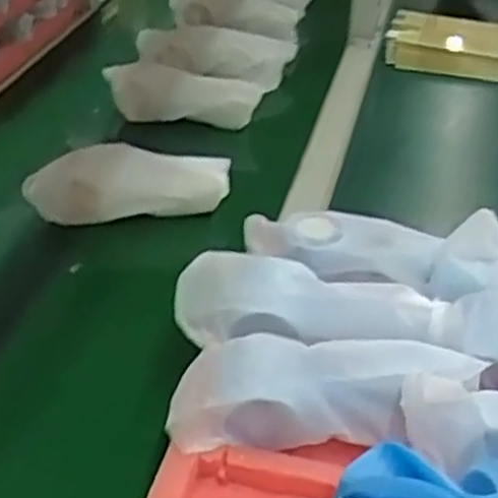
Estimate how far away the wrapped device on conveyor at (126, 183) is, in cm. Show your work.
Edge pixels: (22, 190), (229, 171)
Actual span ≈ 19.6 cm
Span in pixels = √((229 − 22)² + (190 − 171)²) = 208 px
Focal length ≈ 780 px
Depth = focal length × actual span / span in pixels = 780 × 19.6 / 208 = 73.5 cm
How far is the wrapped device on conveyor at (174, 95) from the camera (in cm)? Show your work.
Edge pixels: (103, 77), (264, 90)
Actual span ≈ 18.8 cm
Span in pixels = √((264 − 103)² + (90 − 77)²) = 162 px
Depth = focal length × actual span / span in pixels = 780 × 18.8 / 162 = 90.5 cm
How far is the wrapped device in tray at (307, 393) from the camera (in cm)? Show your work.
Edge pixels: (172, 395), (476, 387)
Actual span ≈ 19.9 cm
Span in pixels = √((476 − 172)² + (395 − 387)²) = 304 px
Depth = focal length × actual span / span in pixels = 780 × 19.9 / 304 = 51.1 cm
